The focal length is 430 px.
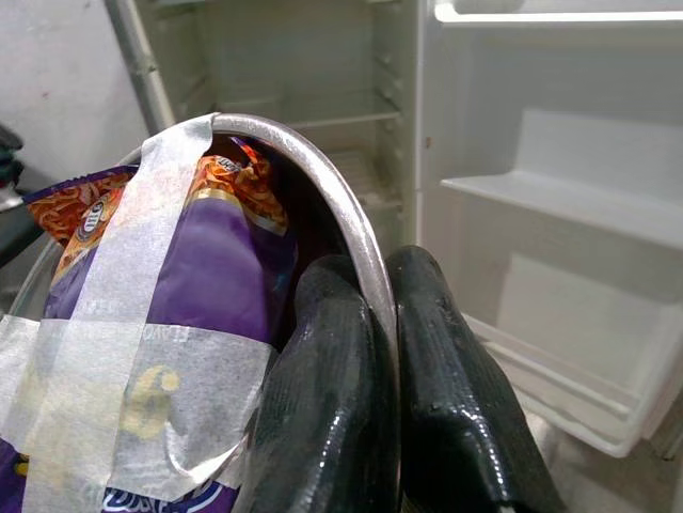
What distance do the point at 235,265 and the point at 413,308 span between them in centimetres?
5.3

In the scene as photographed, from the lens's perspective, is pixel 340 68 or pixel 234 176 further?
pixel 340 68

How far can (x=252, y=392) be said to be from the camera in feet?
0.319

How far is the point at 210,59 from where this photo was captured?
0.910 m

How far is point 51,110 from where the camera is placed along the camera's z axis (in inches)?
41.61

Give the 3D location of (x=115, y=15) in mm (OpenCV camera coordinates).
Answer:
(-306, -320, 574)

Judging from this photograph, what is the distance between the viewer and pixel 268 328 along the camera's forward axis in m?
0.106

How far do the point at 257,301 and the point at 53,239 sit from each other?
10.3cm

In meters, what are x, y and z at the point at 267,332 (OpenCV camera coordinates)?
(-0.018, 0.020, 0.105)

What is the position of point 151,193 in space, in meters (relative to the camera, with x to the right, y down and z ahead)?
(-0.054, -0.016, 0.121)

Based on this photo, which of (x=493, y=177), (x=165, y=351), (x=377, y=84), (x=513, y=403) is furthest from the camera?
(x=377, y=84)

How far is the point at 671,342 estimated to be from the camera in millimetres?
478

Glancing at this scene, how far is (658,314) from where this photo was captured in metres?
0.501

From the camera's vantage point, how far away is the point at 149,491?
0.090 m

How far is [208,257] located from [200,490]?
0.052m

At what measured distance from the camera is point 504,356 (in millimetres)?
716

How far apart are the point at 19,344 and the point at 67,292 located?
4.2cm

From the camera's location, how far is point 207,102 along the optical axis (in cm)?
86.9

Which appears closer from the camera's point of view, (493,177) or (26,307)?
(26,307)

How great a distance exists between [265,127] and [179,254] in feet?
0.133

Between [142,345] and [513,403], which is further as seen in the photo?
[142,345]

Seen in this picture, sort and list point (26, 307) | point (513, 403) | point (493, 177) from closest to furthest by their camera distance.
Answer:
1. point (513, 403)
2. point (26, 307)
3. point (493, 177)

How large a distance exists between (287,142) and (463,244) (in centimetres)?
57.6
